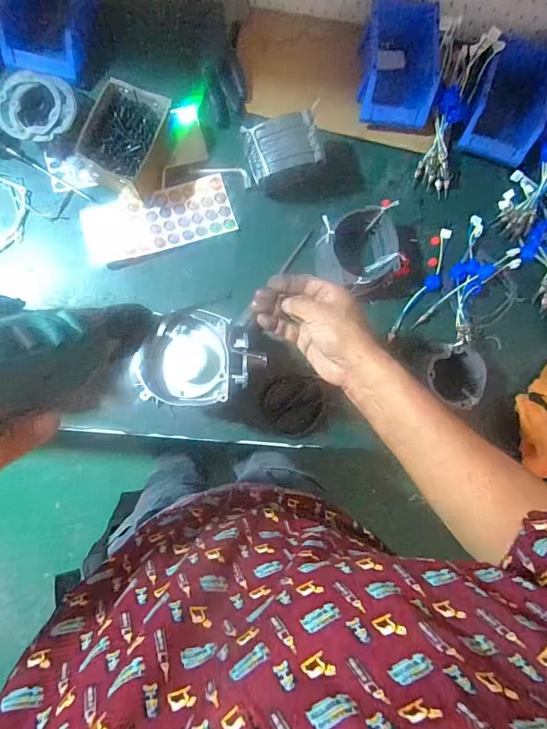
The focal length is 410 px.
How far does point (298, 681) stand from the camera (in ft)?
0.632

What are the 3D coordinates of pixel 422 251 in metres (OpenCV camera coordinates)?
(0.267, -0.205, 0.736)

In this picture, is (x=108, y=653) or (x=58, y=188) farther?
(x=58, y=188)

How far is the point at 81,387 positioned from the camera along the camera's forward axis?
64.8 centimetres

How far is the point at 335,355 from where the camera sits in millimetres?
415

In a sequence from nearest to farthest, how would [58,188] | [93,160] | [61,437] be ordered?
[93,160]
[58,188]
[61,437]

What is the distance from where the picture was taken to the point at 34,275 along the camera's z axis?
665 millimetres

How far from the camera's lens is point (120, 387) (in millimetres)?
677

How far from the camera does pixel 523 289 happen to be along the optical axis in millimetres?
749

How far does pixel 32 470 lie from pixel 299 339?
127.3 centimetres

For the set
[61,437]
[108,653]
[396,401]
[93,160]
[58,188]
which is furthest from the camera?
[61,437]

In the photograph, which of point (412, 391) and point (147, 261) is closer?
point (412, 391)

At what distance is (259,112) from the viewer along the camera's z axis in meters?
0.687

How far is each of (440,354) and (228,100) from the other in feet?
1.822

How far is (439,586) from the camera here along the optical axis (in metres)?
0.249

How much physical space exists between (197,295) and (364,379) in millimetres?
392

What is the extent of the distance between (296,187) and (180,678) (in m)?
0.679

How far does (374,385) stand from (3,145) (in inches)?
27.36

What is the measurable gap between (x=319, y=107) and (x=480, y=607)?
2.427 ft

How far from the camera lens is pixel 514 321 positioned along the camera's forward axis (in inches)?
29.83

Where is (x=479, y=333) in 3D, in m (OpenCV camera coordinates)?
(0.374, -0.059, 0.756)

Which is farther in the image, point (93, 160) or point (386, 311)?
point (386, 311)

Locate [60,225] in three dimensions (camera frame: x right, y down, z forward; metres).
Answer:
(-0.361, -0.237, 0.669)
